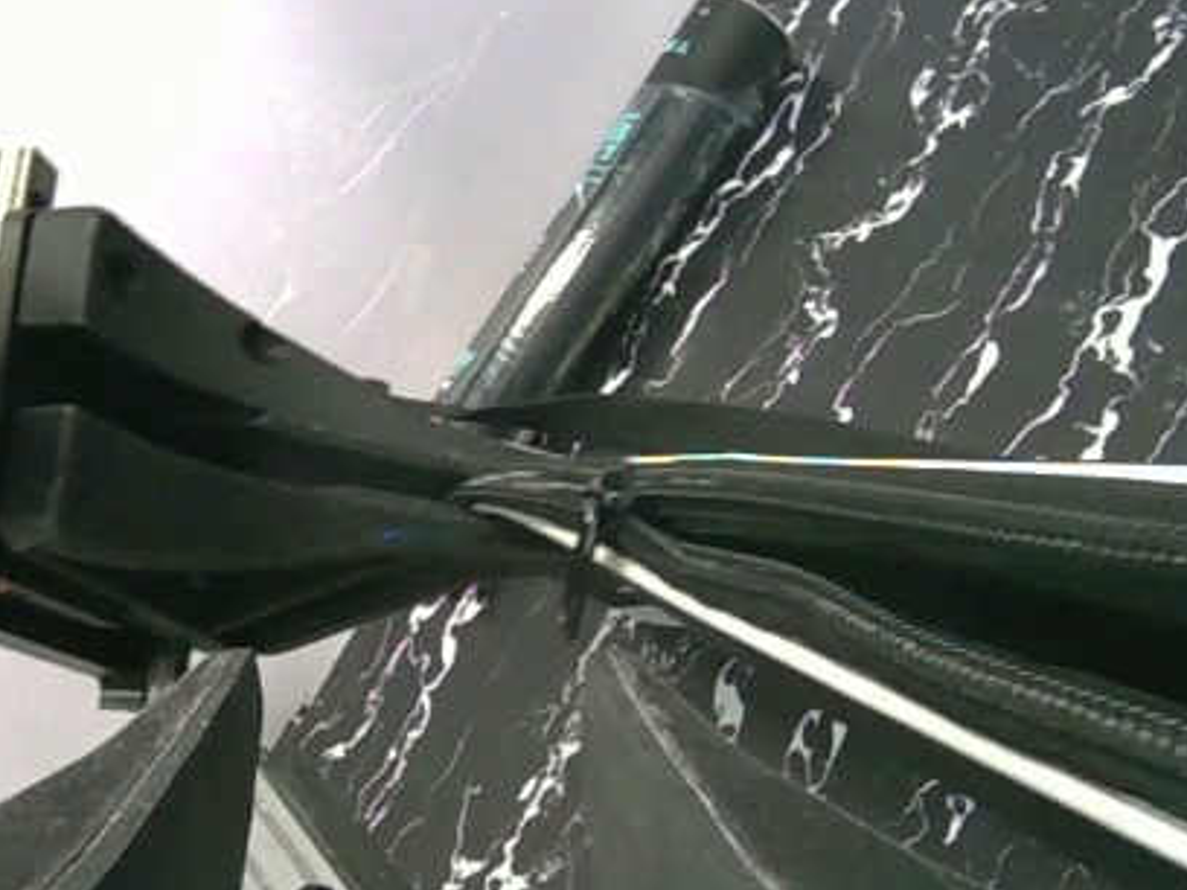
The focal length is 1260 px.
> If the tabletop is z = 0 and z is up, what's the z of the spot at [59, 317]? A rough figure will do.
40cm
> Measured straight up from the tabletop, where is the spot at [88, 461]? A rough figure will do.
38cm
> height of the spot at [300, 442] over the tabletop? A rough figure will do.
34cm
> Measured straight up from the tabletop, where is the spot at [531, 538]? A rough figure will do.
30cm
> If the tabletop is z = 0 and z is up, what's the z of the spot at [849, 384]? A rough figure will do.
0cm
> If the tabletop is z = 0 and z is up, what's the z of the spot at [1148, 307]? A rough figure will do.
0cm
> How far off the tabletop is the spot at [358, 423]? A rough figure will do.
34cm
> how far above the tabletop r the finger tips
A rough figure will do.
36cm
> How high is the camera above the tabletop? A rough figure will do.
44cm
